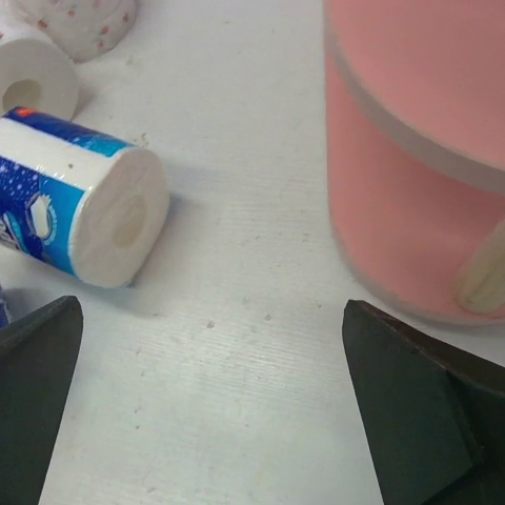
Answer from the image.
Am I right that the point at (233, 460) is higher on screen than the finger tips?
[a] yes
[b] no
b
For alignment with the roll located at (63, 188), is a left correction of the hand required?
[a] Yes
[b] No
a
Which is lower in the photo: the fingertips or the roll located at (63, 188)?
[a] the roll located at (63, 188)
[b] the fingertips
b
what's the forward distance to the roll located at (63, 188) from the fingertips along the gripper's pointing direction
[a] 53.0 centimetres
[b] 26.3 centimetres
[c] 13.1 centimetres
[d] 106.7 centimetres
c
